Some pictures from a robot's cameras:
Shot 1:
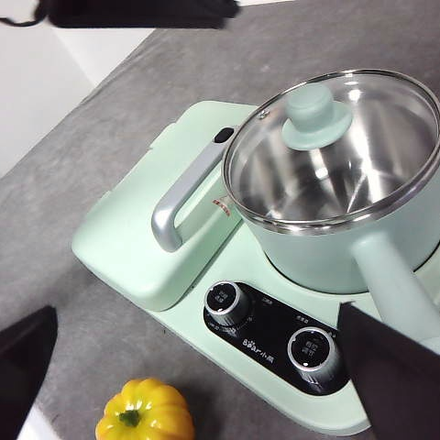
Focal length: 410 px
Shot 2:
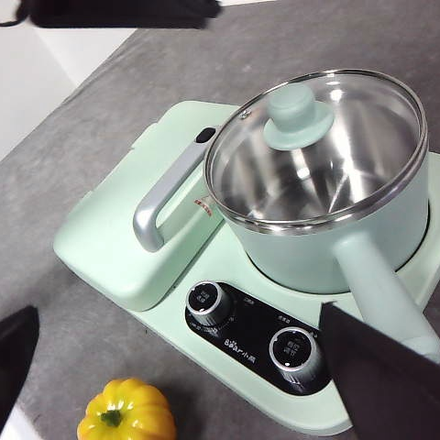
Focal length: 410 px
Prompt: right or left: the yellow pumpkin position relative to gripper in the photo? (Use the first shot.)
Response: left

